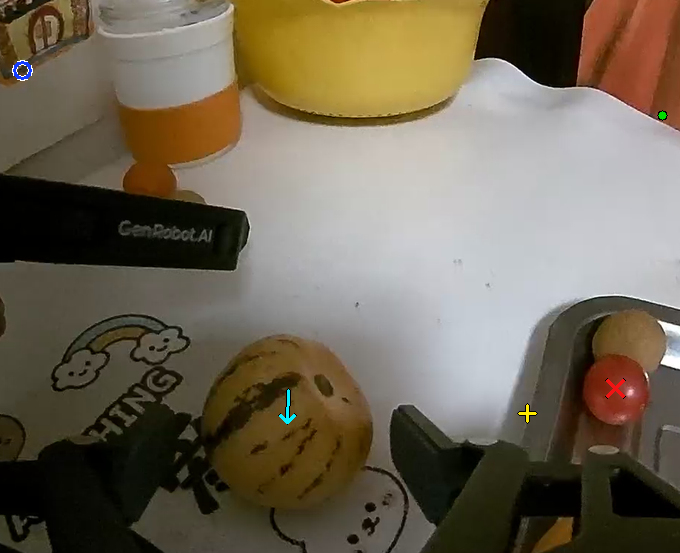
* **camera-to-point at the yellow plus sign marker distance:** 178 mm
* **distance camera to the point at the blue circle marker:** 261 mm
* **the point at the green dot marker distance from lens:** 617 mm
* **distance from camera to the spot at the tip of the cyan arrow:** 135 mm
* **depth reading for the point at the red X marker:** 174 mm
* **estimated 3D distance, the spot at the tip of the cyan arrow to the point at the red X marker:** 116 mm
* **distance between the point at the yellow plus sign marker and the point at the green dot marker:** 624 mm
